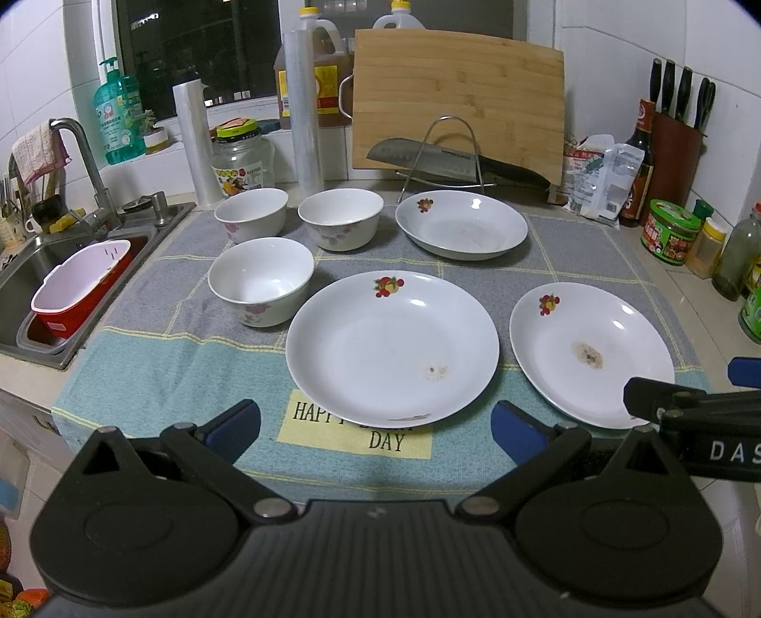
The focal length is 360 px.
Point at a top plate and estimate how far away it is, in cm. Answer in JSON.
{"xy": [453, 224], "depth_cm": 49.9}
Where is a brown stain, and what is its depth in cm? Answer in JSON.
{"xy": [585, 352], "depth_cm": 31.0}
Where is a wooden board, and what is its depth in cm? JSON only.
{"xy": [505, 86], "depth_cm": 46.2}
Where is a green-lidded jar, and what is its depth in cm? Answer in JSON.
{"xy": [672, 228], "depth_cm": 40.8}
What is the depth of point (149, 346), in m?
0.34
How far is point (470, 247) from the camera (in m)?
0.45
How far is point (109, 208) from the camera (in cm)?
56.9
